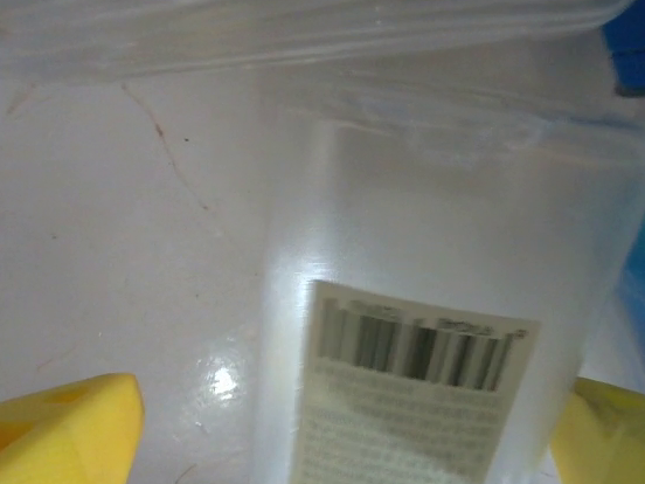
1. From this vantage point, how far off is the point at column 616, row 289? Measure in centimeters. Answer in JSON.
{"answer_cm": 11.8}
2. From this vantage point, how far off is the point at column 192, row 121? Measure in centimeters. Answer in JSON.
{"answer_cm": 12.1}
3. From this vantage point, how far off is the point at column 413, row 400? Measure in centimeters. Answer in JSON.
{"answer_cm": 7.0}
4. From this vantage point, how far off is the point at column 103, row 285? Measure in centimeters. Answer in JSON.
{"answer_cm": 14.6}
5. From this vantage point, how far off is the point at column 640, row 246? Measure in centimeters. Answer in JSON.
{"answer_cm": 11.2}
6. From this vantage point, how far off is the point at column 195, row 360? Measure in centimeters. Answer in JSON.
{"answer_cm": 15.1}
